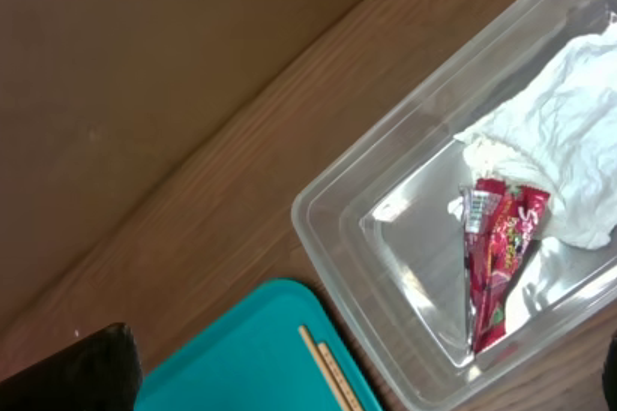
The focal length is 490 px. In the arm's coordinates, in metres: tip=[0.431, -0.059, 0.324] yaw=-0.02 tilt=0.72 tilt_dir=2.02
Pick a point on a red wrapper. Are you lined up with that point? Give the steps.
Red wrapper: pixel (505, 207)
Spot straight below the gripper: (524, 292)
Offset right in the picture ≈ -0.006 m
Offset up in the picture ≈ 0.063 m
Picture right, in the arm's axes = (cos(yaw), sin(yaw)) = (cos(-0.02), sin(-0.02)) = (1.000, -0.020)
Picture up, in the arm's axes = (-sin(yaw), cos(yaw)) = (0.020, 1.000)
Move = offset right × picture right + offset up × picture up = -0.006 × (1.000, -0.020) + 0.063 × (0.020, 1.000) = (-0.005, 0.063) m
New position = tip + move = (0.431, -0.059) + (-0.005, 0.063) = (0.426, 0.004) m
Distance to move = √((-0.005)² + 0.063²) = 0.063 m
Lined up (within 0.02 m)? 0.063 ≥ 0.02, so no
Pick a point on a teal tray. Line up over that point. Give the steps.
Teal tray: pixel (239, 392)
Spot straight below the gripper: (524, 292)
Offset right in the picture ≈ -0.277 m
Offset up in the picture ≈ -0.102 m
Picture right, in the arm's axes = (cos(yaw), sin(yaw)) = (cos(-0.02), sin(-0.02)) = (1.000, -0.020)
Picture up, in the arm's axes = (-sin(yaw), cos(yaw)) = (0.020, 1.000)
Move = offset right × picture right + offset up × picture up = -0.277 × (1.000, -0.020) + (-0.102) × (0.020, 1.000) = (-0.279, -0.096) m
New position = tip + move = (0.431, -0.059) + (-0.279, -0.096) = (0.152, -0.155) m
Distance to move = √((-0.279)² + (-0.096)²) = 0.295 m
Lined up before moving (within 0.02 m)? 0.295 ≥ 0.02, so no
